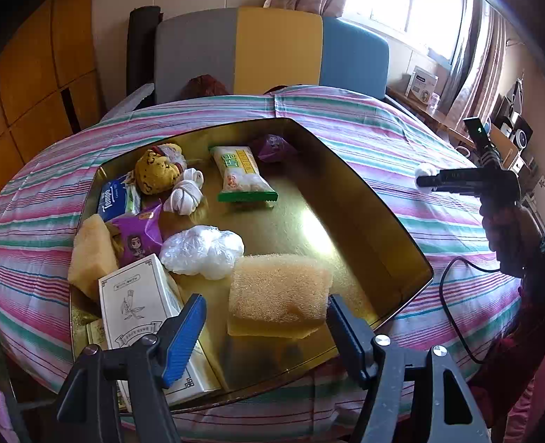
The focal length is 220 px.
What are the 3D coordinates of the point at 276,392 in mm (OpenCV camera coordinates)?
(4, 126, 123)

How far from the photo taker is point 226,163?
22.9cm

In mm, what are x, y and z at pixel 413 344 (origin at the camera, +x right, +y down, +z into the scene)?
(136, 112, 146)

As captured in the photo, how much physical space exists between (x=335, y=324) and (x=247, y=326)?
0.051 meters

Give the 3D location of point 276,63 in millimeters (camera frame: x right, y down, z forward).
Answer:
(26, -699, 764)

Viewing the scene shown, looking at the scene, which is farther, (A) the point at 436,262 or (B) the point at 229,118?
(B) the point at 229,118

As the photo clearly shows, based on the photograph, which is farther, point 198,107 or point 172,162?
point 198,107

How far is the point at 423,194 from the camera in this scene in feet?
1.039

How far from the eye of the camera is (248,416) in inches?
4.28

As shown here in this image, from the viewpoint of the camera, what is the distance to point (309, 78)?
0.815 m

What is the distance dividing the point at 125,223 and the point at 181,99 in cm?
90.1

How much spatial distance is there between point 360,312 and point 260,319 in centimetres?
11.0

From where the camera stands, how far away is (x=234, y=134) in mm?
277

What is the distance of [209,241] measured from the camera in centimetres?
16.0

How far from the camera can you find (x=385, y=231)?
18.6 centimetres

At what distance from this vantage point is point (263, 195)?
226 millimetres

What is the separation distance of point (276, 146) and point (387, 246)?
0.179m

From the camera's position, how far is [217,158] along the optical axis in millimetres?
250

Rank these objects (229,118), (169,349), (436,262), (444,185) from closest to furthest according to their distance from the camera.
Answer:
(169,349) → (436,262) → (444,185) → (229,118)

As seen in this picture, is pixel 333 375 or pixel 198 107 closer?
pixel 333 375

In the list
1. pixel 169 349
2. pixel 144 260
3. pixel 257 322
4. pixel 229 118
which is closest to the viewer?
pixel 169 349

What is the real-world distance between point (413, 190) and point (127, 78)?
1.276 m

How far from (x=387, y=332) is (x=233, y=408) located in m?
0.144
